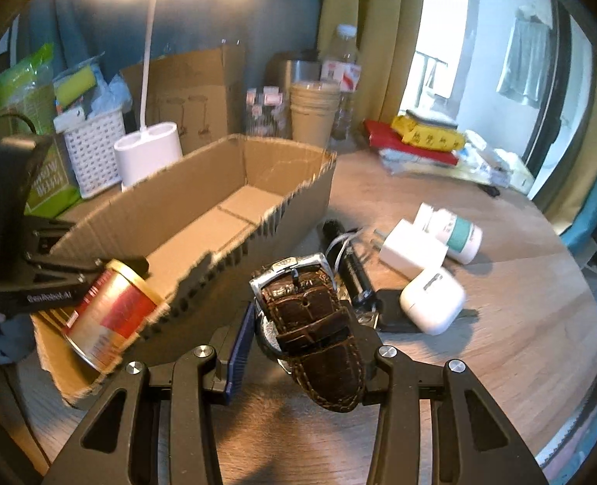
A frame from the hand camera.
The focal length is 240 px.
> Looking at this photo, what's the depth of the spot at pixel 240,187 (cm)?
28 centimeters
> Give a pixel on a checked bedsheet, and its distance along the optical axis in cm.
not in the image
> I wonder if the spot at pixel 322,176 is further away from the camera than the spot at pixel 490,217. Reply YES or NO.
NO
